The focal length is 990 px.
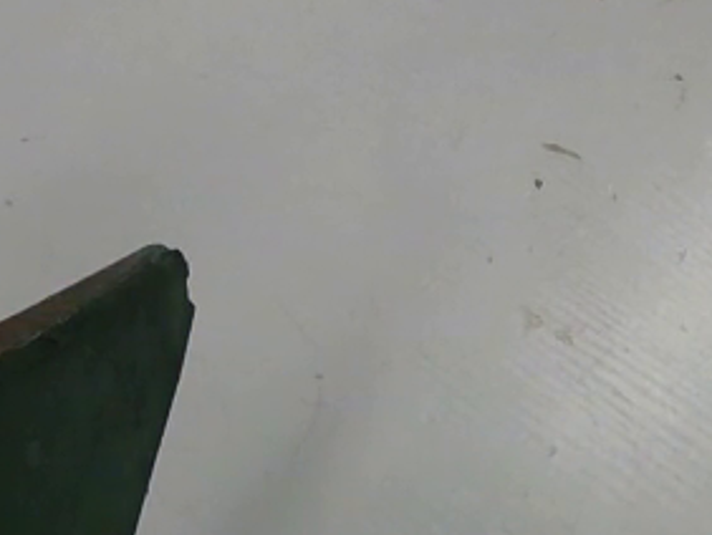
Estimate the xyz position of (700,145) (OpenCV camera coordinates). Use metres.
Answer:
(0.135, -0.047, 0.374)

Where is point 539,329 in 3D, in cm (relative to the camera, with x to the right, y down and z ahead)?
(6.8, 2.3, 36.9)

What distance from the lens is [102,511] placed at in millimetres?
125

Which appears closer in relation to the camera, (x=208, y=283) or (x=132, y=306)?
(x=132, y=306)

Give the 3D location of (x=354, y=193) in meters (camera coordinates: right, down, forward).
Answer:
(0.000, -0.030, 0.392)

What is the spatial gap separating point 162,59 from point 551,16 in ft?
0.534

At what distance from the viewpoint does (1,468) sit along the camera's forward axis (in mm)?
101

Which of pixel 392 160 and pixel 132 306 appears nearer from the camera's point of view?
pixel 132 306

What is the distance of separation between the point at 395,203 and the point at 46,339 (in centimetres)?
28.4

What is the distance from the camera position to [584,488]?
1.161 feet

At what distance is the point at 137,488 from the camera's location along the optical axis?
0.138 meters

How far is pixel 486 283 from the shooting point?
37.6 cm

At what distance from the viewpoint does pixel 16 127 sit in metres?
0.420

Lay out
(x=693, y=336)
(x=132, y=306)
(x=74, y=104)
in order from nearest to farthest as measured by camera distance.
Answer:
(x=132, y=306), (x=693, y=336), (x=74, y=104)

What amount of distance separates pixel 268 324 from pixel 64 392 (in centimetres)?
27.3

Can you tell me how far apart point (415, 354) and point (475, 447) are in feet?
0.132

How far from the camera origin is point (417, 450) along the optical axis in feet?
1.201

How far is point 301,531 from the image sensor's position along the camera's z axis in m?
0.366

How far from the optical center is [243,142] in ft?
1.325

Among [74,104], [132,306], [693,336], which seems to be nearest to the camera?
[132,306]

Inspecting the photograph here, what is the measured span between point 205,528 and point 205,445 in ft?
0.093

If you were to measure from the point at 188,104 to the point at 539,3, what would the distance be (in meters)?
0.150

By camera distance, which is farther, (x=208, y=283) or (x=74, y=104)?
(x=74, y=104)
